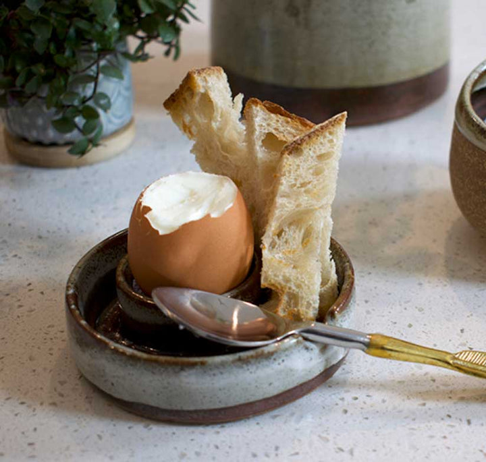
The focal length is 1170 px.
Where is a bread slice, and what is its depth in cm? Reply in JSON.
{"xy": [304, 222], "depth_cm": 43.3}
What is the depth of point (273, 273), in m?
0.423
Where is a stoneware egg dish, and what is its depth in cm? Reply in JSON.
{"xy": [189, 357], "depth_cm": 40.8}
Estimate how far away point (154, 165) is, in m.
0.618
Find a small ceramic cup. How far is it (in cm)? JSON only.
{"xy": [147, 308], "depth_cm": 42.9}
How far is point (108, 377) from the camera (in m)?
0.413
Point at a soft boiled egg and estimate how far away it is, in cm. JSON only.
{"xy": [191, 234], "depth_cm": 41.7}
